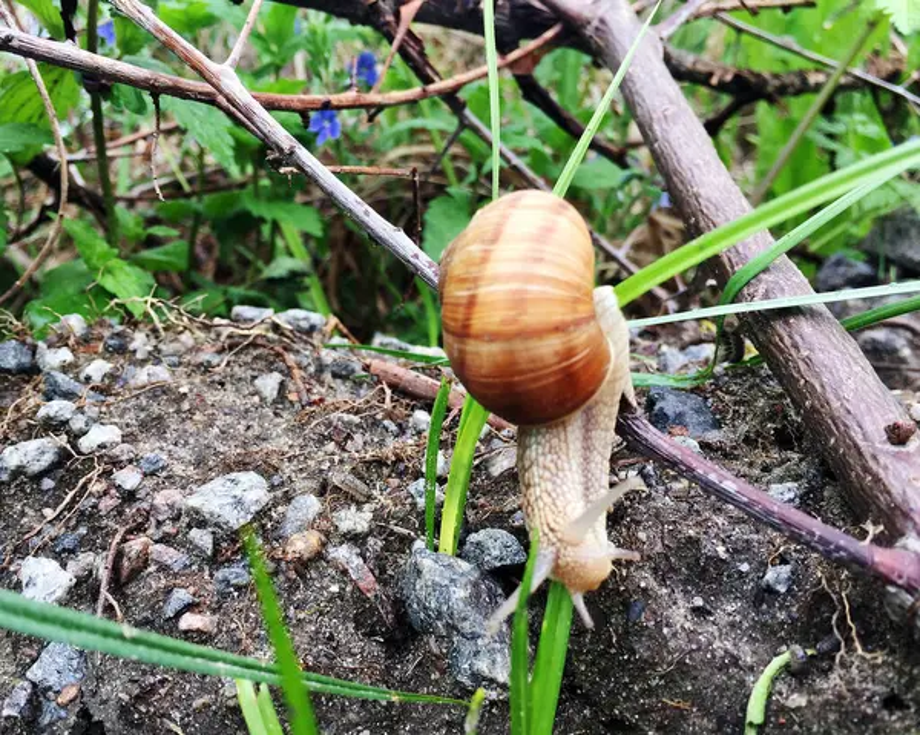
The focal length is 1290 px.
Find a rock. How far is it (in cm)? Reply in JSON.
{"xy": [457, 614], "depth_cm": 23.1}
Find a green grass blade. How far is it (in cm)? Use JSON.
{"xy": [433, 459], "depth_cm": 23.9}
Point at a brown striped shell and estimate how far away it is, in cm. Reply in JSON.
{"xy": [525, 310], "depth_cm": 21.0}
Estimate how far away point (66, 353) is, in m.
0.30
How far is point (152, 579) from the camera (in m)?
0.24
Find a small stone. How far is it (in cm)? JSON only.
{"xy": [230, 499], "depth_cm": 25.4}
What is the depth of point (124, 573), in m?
0.24
